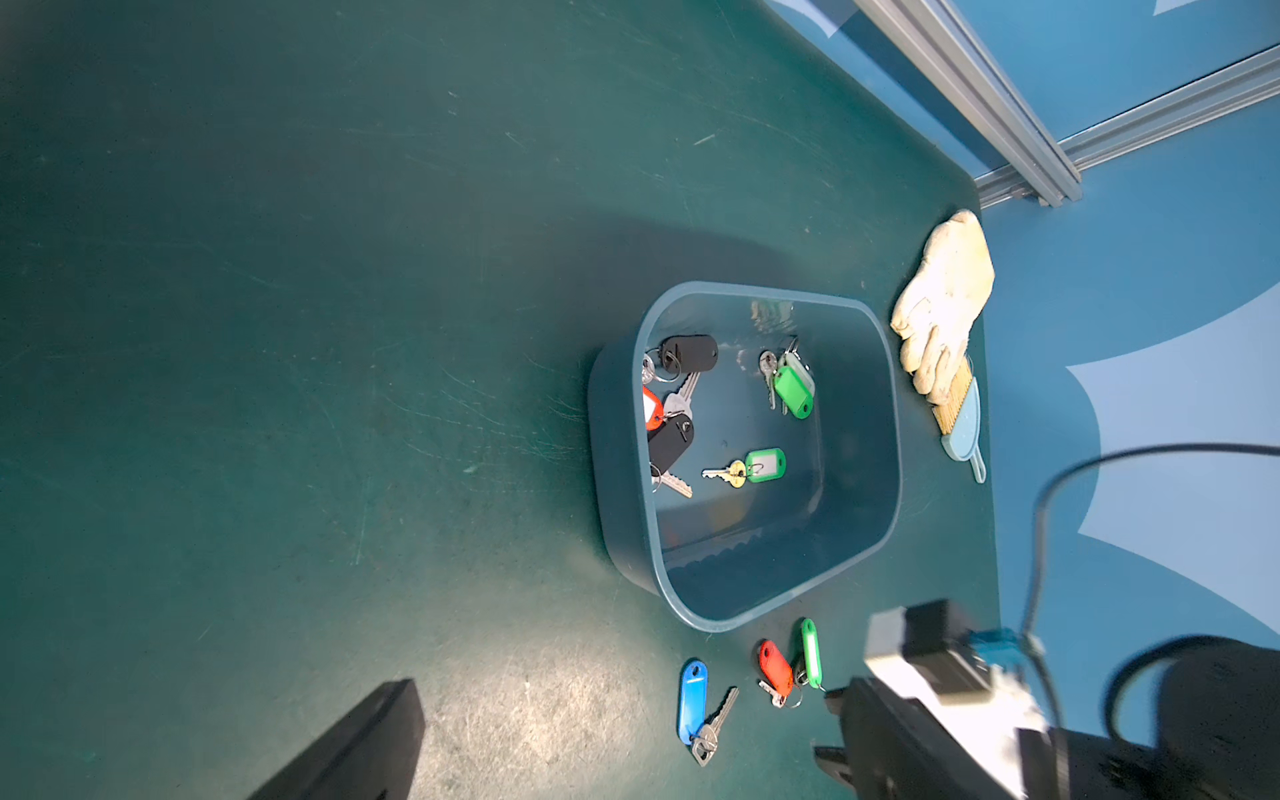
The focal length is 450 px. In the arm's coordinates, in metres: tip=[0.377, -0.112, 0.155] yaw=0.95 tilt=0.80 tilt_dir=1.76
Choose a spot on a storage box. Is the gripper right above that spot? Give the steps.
Storage box: pixel (612, 484)
Spot straight below the gripper: (457, 556)
Gap right in the image ≈ 0.068 m
Gap up in the image ≈ 0.030 m
Image right, in the arm's axes = (cos(yaw), sin(yaw)) = (cos(0.95), sin(0.95)) = (0.582, 0.813)
Image up, in the arm's axes = (-sin(yaw), cos(yaw)) = (-0.813, 0.582)
Move = gap right * image right + gap up * image up = 0.068 * (0.582, 0.813) + 0.030 * (-0.813, 0.582) = (0.015, 0.073) m
New position = tip + move = (0.377, -0.112) + (0.015, 0.073) = (0.392, -0.039) m
Length of the move = sqrt(0.015^2 + 0.073^2) = 0.075 m
Lined up (within 0.02 m)? 0.075 >= 0.02, so no
